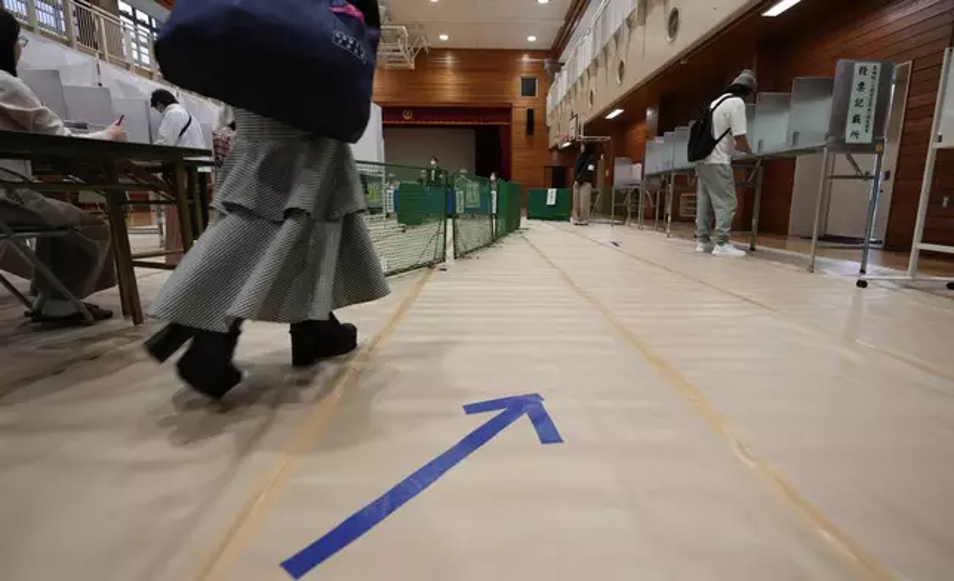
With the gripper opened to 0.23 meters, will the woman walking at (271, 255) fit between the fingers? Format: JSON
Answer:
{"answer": false}
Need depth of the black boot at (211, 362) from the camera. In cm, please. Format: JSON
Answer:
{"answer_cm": 164.4}
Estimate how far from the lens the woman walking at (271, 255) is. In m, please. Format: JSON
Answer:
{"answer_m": 1.649}
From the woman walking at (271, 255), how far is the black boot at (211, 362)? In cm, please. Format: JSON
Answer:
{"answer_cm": 34.8}
